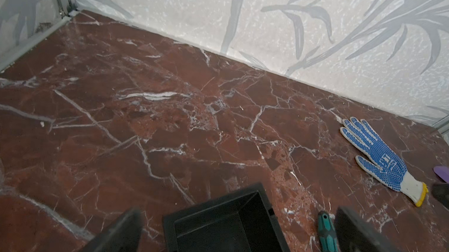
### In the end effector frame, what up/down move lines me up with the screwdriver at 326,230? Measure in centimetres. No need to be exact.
down 20

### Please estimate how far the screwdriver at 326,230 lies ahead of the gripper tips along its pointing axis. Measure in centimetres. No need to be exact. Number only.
13

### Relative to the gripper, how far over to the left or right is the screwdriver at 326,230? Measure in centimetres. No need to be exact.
right 14

